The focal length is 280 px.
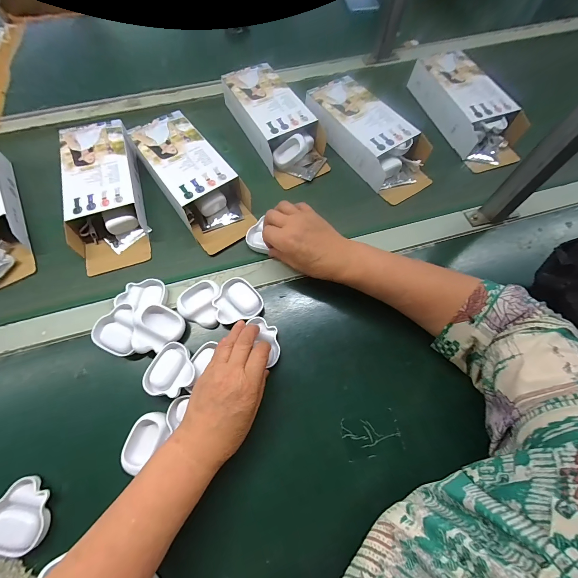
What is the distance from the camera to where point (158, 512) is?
23.8 cm

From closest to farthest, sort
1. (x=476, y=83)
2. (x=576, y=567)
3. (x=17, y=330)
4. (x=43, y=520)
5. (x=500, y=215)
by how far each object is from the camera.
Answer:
(x=576, y=567), (x=43, y=520), (x=17, y=330), (x=500, y=215), (x=476, y=83)

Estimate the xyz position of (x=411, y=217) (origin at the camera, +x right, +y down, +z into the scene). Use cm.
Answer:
(19.7, -11.5, 44.9)

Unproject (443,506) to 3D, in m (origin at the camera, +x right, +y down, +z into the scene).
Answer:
(0.129, 0.182, 0.235)

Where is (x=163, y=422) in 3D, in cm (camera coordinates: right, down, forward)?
(-14.4, 15.3, 32.2)

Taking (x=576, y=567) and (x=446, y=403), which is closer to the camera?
(x=576, y=567)

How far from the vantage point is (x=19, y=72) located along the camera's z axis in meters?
0.579

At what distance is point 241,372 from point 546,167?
42.2 centimetres

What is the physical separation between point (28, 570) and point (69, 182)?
460 millimetres

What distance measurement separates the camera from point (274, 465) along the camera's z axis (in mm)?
329

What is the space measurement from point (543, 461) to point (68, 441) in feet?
1.497

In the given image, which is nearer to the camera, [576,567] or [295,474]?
[576,567]

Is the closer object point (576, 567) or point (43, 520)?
point (576, 567)

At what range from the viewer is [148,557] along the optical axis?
0.744ft

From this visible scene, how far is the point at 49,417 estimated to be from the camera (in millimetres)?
338

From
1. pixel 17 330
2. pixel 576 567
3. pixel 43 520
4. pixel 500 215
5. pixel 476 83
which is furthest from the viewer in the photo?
pixel 476 83

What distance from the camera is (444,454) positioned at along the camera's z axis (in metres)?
0.315

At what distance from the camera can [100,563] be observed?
0.214 m

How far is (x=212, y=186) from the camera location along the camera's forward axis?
0.411m

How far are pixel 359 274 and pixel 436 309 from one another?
0.098 meters

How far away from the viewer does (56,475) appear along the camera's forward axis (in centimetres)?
31.6

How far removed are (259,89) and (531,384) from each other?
55.9 cm

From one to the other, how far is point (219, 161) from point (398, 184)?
0.291 meters
